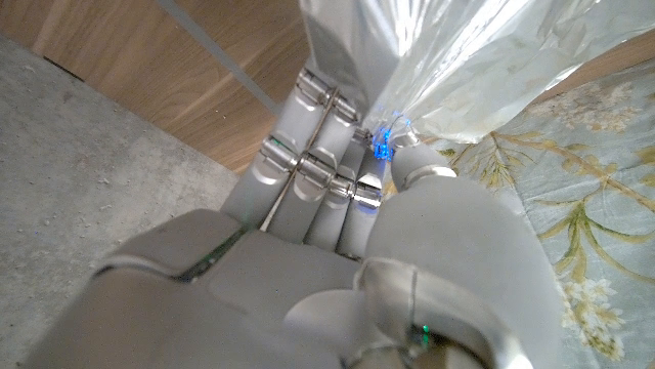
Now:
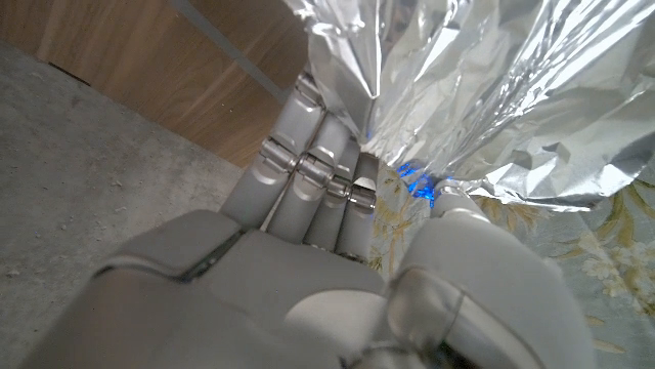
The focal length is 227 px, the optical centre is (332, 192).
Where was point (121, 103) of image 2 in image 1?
[114, 100]
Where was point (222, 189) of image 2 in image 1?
[211, 190]
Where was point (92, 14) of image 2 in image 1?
[92, 17]
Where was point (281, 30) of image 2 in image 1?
[278, 49]
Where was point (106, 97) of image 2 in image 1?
[100, 94]
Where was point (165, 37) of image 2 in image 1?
[163, 45]
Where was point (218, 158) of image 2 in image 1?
[209, 159]
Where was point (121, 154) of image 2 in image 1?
[110, 151]
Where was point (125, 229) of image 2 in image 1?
[109, 226]
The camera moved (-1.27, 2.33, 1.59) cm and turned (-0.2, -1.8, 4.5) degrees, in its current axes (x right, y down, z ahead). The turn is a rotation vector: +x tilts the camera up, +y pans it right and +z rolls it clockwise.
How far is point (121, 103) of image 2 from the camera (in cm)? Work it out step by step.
In image 1: (114, 100)
Lens distortion: small, but non-square pixels can throw off triangulation
Depth by eye ≈ 40.2 cm
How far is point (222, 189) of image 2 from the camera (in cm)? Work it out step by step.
In image 1: (211, 190)
Lens distortion: small
Corrected for the turn = (211, 190) rotated by (0.2, 1.8, -4.5) degrees = (220, 198)
Shift in y = 198 - 189 = 9 px, too small to triangulate
Depth by eye ≈ 52.1 cm
